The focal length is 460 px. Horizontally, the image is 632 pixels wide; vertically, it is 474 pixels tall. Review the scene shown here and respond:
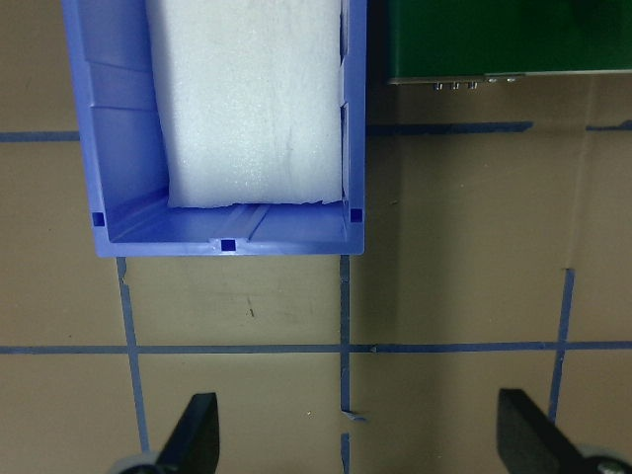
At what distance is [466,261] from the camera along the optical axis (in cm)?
49.7

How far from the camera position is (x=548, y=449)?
0.106 m

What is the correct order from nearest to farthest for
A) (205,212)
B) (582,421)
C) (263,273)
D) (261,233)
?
(261,233) → (205,212) → (263,273) → (582,421)

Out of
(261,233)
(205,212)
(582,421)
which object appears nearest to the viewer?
(261,233)

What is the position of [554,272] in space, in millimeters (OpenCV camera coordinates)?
(250, 38, 499)

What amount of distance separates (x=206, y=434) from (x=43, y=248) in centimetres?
46.9

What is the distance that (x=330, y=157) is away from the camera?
1.429 feet

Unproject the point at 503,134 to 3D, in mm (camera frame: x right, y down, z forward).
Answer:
(178, -102, 458)

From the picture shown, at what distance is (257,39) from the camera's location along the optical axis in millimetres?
410

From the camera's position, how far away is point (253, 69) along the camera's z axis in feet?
1.367

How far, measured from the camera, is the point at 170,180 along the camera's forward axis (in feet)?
1.448

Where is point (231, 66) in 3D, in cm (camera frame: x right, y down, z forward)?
(-8.4, -15.4, 41.6)

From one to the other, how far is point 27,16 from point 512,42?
1.450 ft

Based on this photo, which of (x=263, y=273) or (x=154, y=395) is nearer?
(x=263, y=273)

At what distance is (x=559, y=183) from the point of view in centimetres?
47.1

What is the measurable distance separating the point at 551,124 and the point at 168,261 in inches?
16.60

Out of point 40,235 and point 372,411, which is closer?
point 40,235

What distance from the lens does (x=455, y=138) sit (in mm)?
460

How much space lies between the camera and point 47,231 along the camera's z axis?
49.7cm

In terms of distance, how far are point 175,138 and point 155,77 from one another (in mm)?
56

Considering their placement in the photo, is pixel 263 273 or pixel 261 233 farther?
pixel 263 273

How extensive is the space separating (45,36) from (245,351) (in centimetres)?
38.1

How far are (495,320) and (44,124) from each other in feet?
1.709
